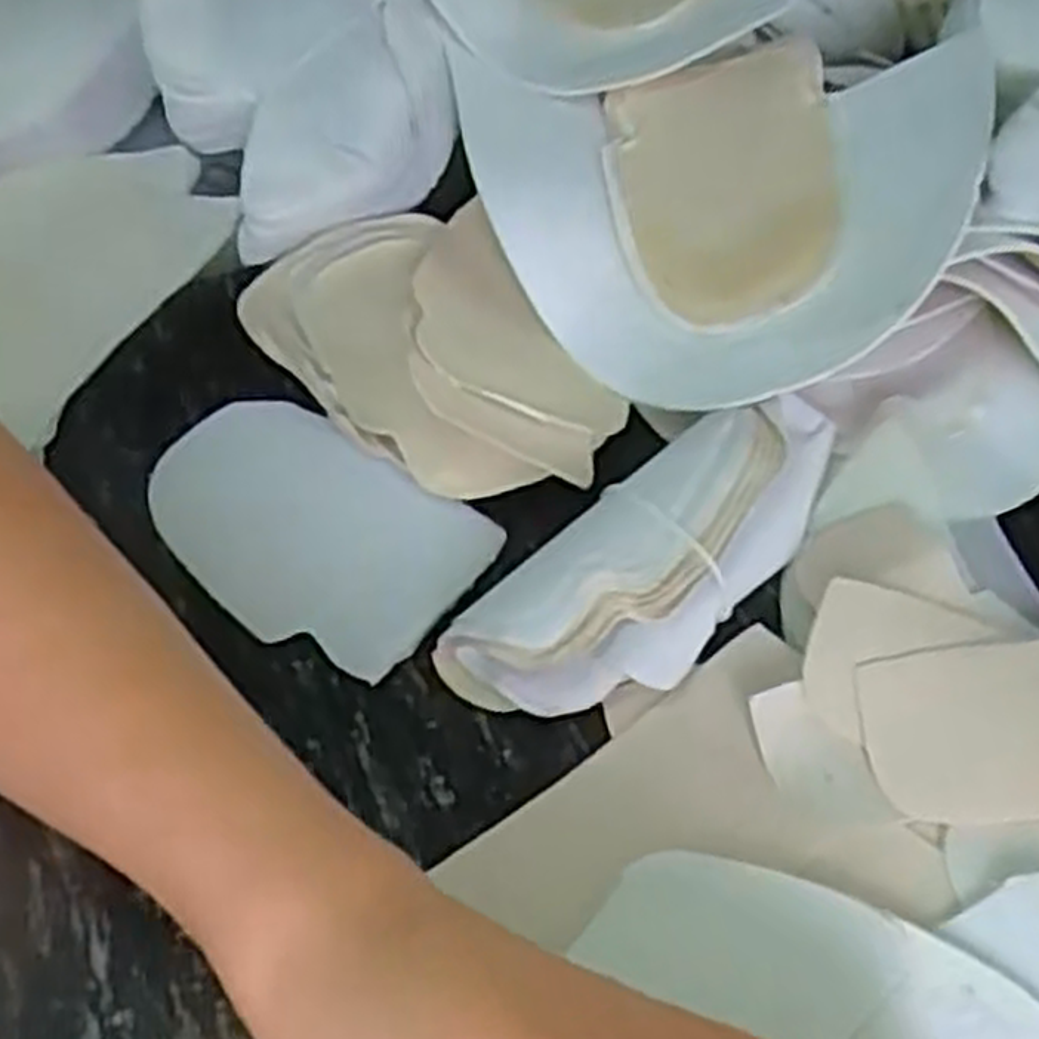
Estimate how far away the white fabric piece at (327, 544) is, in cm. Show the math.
Opposite edges: (164, 451), (439, 619)
Actual span: about 9.6 cm
Span in pixels = sqrt((439 - 164)^2 + (619 - 451)^2) = 322 px
Focal length: about 1150 px
Depth = focal length * actual span / span in pixels = 1150 * 9.6 / 322 = 34.3 cm
